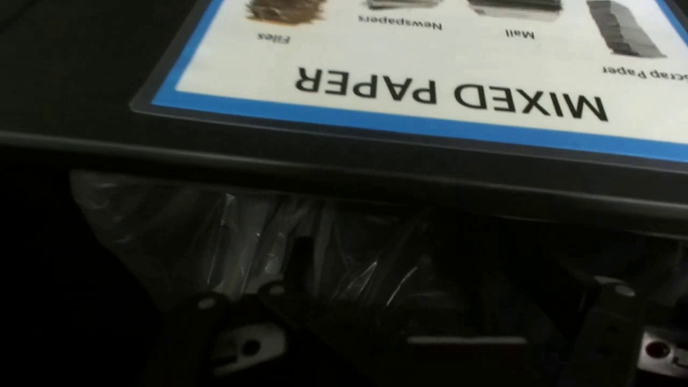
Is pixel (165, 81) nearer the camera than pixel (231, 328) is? nope
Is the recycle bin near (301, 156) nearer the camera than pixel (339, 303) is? yep
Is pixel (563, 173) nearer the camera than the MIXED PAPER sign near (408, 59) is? yep
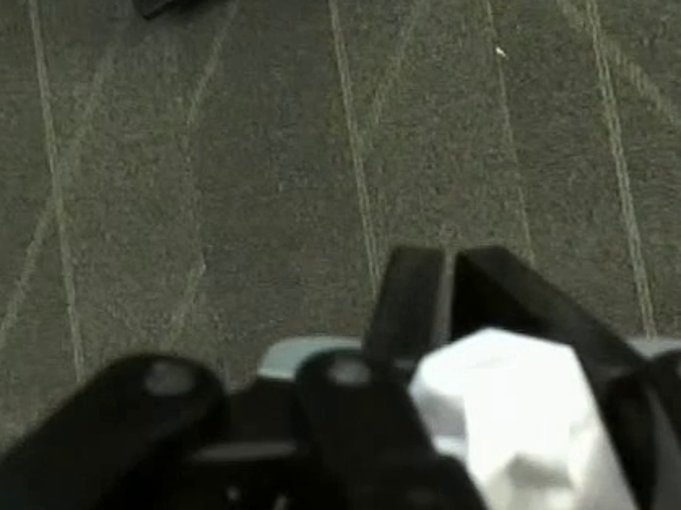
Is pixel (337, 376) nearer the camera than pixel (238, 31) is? yep
